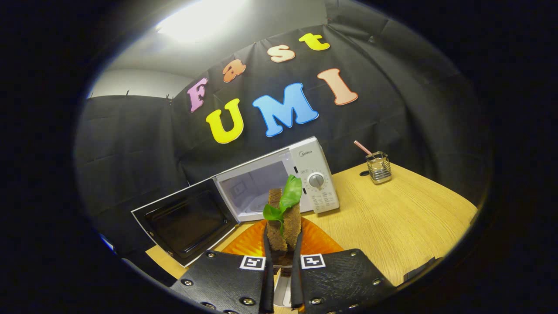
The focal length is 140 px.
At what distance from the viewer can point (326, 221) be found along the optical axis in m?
0.350

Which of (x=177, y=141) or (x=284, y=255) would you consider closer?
(x=284, y=255)

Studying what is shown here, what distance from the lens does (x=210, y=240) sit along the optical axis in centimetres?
37.4

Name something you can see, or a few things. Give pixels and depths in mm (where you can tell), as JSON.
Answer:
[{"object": "white microwave", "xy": [311, 174], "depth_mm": 364}, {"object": "pink straw", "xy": [362, 147]}, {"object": "wooden table", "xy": [392, 222], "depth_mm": 216}, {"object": "green leaf", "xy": [287, 198]}, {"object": "orange plate", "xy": [318, 240], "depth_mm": 90}, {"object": "brown sandwich", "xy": [279, 226], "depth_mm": 107}]

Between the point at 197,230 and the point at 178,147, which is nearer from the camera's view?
the point at 197,230

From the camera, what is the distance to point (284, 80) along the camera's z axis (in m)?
0.750

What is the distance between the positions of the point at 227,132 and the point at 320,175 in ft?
2.616

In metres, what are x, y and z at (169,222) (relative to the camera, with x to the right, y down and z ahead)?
(-0.323, 0.194, 0.271)

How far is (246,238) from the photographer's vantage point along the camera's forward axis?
0.094 meters

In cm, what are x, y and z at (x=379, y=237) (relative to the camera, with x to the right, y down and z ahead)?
(19.5, 17.3, 19.8)

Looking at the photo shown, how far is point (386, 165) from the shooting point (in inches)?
15.67

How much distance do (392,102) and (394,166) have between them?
0.451 meters

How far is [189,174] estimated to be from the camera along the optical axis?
1072 mm

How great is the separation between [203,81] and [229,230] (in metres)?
1.313

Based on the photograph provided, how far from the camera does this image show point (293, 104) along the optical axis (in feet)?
2.509

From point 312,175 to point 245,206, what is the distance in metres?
0.371

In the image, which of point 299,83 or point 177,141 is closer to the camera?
point 299,83

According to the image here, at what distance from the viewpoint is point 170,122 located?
1.026 m
